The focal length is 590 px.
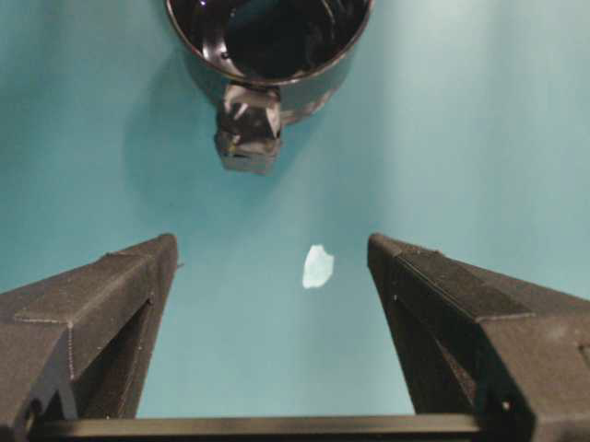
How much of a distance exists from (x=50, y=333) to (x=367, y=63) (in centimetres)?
20.9

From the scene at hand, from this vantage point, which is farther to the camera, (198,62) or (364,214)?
(364,214)

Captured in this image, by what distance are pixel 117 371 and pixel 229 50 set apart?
0.165 m

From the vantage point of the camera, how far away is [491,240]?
25.6cm

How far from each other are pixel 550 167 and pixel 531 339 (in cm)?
19.2

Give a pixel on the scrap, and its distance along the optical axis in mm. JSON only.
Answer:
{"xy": [318, 267], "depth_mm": 253}

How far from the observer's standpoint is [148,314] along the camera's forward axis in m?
0.141

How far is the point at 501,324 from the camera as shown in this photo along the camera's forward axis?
0.095m

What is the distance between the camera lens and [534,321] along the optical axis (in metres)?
0.095

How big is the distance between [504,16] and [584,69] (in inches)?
1.72

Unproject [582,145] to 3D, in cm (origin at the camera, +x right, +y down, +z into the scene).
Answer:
(13.4, -3.3, 26.3)

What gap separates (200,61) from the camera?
0.651 ft

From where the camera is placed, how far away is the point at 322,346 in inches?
9.78

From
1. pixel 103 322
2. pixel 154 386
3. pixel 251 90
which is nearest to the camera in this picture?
pixel 103 322

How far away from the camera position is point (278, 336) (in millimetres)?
249

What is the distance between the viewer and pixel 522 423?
7.9cm

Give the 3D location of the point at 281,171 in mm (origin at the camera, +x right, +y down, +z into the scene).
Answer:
(-1, -20, 258)

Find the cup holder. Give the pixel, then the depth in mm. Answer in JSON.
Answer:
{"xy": [268, 37], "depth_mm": 255}

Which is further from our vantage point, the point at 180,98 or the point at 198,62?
the point at 180,98
